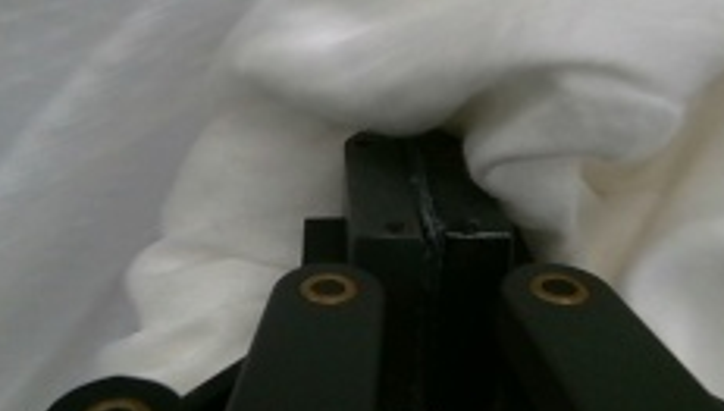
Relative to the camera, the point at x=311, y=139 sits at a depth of 13 cm.
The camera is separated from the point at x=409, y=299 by 9 cm.
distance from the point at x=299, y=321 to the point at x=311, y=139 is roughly 6 cm
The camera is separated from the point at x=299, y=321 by 7 cm.
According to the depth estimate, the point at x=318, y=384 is 6 cm from the camera.
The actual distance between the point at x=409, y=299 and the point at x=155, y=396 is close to 3 cm.
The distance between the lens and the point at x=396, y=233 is 9 cm.
